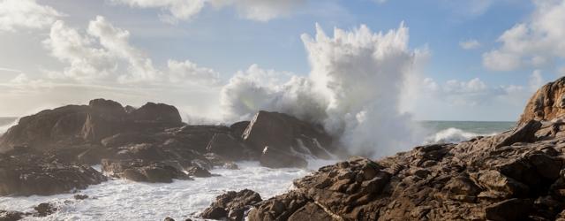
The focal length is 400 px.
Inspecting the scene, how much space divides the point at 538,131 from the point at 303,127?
1122 inches

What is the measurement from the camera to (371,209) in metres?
12.2

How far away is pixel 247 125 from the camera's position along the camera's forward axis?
4062 centimetres

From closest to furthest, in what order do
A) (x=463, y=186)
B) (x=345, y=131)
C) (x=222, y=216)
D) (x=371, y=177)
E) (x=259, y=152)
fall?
(x=463, y=186)
(x=371, y=177)
(x=222, y=216)
(x=259, y=152)
(x=345, y=131)

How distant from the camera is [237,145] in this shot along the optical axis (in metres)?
35.8

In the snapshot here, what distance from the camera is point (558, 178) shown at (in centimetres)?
1033

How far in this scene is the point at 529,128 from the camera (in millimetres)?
13531

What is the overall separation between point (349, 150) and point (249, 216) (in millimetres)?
25787

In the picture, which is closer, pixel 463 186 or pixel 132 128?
pixel 463 186

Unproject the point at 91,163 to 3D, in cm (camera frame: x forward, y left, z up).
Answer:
(3064, 1472, -405)

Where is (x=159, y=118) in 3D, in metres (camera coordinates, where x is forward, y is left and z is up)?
(43.06, 13.33, -0.81)

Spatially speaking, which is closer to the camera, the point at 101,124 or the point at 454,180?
the point at 454,180

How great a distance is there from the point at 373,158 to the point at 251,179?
16.7 meters

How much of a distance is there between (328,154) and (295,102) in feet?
47.5

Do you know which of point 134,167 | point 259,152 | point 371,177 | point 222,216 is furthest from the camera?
point 259,152

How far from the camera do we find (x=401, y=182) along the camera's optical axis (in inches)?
491

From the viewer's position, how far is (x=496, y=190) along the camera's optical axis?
10.4m

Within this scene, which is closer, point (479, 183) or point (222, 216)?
point (479, 183)

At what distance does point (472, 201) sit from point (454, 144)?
534cm

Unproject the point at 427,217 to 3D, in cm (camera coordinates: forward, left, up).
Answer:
(1085, -396, -293)

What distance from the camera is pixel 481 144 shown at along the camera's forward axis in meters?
14.0

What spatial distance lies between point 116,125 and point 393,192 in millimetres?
32594

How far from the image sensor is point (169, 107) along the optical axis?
4462cm
